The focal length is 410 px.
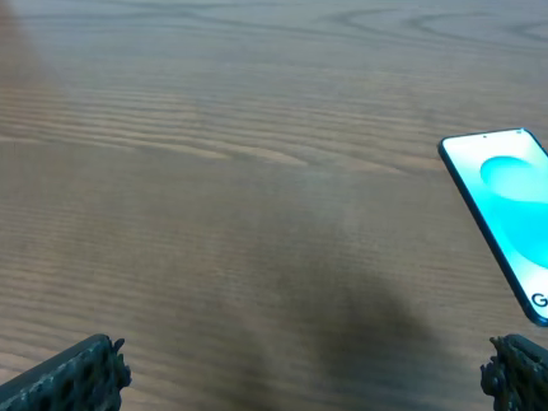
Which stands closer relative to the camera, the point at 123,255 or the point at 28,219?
the point at 123,255

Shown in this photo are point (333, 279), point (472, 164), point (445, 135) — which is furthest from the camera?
point (445, 135)

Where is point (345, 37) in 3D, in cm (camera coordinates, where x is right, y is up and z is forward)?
(7.8, 18.2, 44.8)

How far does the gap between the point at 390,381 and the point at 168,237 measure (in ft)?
0.536

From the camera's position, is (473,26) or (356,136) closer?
(356,136)

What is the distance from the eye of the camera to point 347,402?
20.0 centimetres

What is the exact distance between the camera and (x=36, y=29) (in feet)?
1.634

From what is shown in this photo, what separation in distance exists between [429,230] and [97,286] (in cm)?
21.2

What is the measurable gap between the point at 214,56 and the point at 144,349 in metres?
0.311

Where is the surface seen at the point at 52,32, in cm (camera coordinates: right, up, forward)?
(-25.2, 19.8, 49.1)

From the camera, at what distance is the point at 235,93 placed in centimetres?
38.7

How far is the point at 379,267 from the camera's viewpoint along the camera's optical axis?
251 mm

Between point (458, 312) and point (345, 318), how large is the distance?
0.065m

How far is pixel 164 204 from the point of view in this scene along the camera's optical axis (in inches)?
11.76

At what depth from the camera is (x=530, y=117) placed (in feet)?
1.115

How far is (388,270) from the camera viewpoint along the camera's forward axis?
0.817 ft

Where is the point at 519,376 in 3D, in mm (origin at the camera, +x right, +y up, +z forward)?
(49, -34, 78)

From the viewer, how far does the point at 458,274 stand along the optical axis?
9.58 inches

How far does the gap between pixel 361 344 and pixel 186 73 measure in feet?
1.031

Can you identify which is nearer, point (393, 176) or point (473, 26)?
point (393, 176)

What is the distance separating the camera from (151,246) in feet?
0.898

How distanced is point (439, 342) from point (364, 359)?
0.042 metres

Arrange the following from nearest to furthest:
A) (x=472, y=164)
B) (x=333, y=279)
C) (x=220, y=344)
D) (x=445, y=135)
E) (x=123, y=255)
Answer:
(x=220, y=344)
(x=333, y=279)
(x=123, y=255)
(x=472, y=164)
(x=445, y=135)
